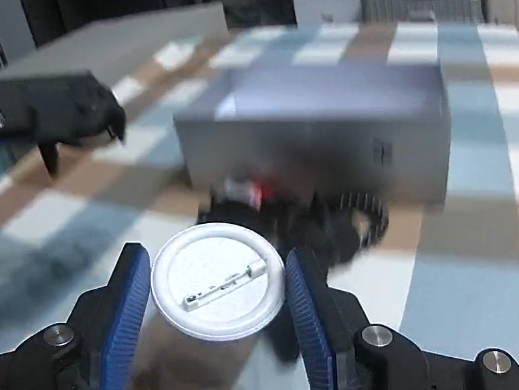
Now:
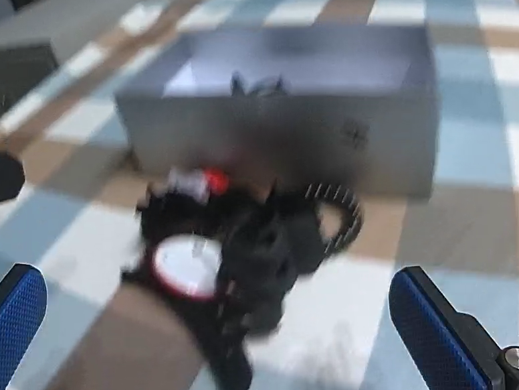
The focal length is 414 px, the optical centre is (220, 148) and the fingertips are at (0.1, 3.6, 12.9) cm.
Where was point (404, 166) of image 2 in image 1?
[423, 178]
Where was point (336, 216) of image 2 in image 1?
[366, 218]
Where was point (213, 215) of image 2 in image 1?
[264, 218]
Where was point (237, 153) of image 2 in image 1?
[280, 168]
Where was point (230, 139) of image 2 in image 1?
[274, 156]
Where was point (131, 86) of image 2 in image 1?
[187, 111]
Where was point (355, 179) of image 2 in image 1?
[382, 189]
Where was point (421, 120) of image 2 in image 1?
[436, 141]
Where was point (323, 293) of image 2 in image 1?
[358, 282]
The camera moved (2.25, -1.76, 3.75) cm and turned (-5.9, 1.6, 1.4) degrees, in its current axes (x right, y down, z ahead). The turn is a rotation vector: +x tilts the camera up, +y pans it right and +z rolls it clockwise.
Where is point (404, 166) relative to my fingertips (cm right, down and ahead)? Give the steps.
Same point in image 1: (423, 178)
Lens distortion: large, but it mostly cancels out here
Without the rotation = (423, 178) rotated by (5.9, -1.6, -1.4) degrees = (409, 130)
Shift in y = 130 - 166 = -36 px
Pixels from centre = 130 - 148 = -18 px
Depth = (focal length × move down - pixels from centre × move ahead) / shift = (414 × (-1.76) - (-18) × 3.75) / (-36) = (-728.64 - (-67.5)) / (-36) = -661.14 / (-36) = 18.4 cm
Right of the camera ≈ 8.8 cm
Down from the camera ≈ 0.8 cm
Offset = (right, down, depth) - fingertips = (8.8, 0.8, 18.4) - (0.1, 3.6, 12.9) = (8.7, -2.8, 5.5) cm
Between the fingers? no
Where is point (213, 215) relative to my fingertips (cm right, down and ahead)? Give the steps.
Same point in image 1: (264, 218)
Lens distortion: small
Without the rotation = (264, 218) rotated by (5.9, -1.6, -1.4) degrees = (253, 174)
Shift in y = 174 - 215 = -41 px
Pixels from centre = 174 - 148 = 26 px
Depth = (focal length × move down - pixels from centre × move ahead) / shift = (414 × (-1.76) - 26 × 3.75) / (-41) = (-728.64 - 97.5) / (-41) = -826.14 / (-41) = 20.1 cm
Right of the camera = (x - centre x) × depth / focal length = (213 - 220) × 20.1 / 414 = -0.3 cm
Down from the camera = (y - centre y) × depth / focal length = (215 - 148) × 20.1 / 414 = 3.3 cm
Offset = (right, down, depth) - fingertips = (-0.3, 3.3, 20.1) - (0.1, 3.6, 12.9) = (-0.4, -0.3, 7.2) cm
Between the fingers? no
